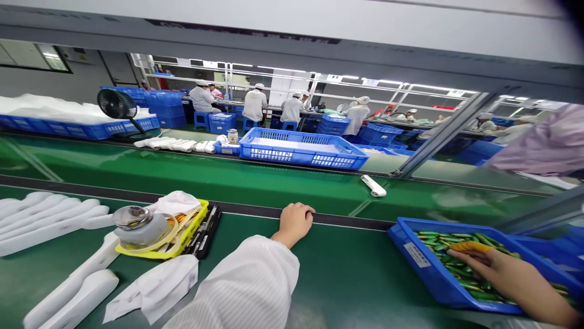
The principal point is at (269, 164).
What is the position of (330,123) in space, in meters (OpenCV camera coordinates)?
(1.248, -1.114, 2.901)

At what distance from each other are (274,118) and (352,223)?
15.126 ft

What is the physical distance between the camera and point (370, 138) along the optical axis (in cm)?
333.2

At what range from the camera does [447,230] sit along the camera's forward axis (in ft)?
1.227

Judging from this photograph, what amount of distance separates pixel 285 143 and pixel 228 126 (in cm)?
261.9

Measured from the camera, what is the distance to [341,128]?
10.104ft

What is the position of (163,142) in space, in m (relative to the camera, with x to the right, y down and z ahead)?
(-0.537, -0.150, 0.720)

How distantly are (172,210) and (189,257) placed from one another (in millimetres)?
125

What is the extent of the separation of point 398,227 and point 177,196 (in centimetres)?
52.9

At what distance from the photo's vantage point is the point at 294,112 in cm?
311.6

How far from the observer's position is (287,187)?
727mm

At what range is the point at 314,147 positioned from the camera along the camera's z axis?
3.261 ft

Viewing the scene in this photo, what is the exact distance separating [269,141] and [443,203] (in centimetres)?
178.9

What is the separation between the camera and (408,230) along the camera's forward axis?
0.316m

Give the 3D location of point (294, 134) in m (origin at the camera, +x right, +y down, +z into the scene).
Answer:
(0.171, -0.276, 0.977)

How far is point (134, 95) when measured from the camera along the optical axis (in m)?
2.658

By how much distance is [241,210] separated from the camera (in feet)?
1.297
